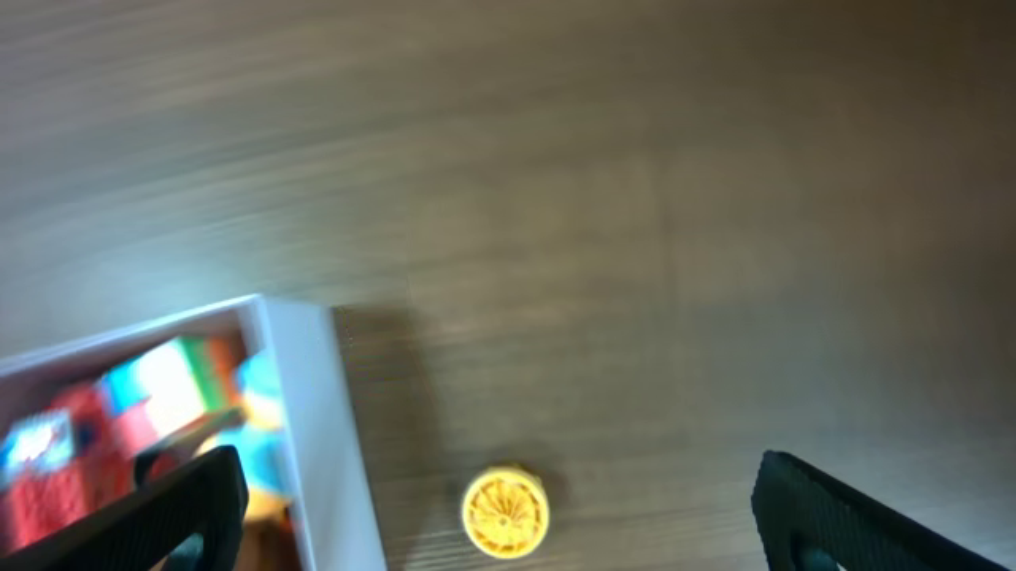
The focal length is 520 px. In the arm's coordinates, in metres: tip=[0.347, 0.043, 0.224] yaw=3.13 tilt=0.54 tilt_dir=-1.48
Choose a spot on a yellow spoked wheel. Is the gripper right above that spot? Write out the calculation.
Yellow spoked wheel: pixel (505, 508)
Where the gripper would land: (526, 378)
Offset right in the picture ≈ -0.011 m
Offset up in the picture ≈ -0.074 m
Picture right, in the arm's axes = (cos(yaw), sin(yaw)) = (cos(3.13), sin(3.13)) = (-1.000, 0.012)
Picture up, in the arm's axes = (-sin(yaw), cos(yaw)) = (-0.012, -1.000)
Move = offset right × picture right + offset up × picture up = -0.011 × (-1.000, 0.012) + (-0.074) × (-0.012, -1.000) = (0.012, 0.074) m
New position = tip + move = (0.347, 0.043) + (0.012, 0.074) = (0.359, 0.117) m
Distance to move = √(0.012² + 0.074²) = 0.075 m
Lined up (within 0.02 m)? 0.075 ≥ 0.02, so no
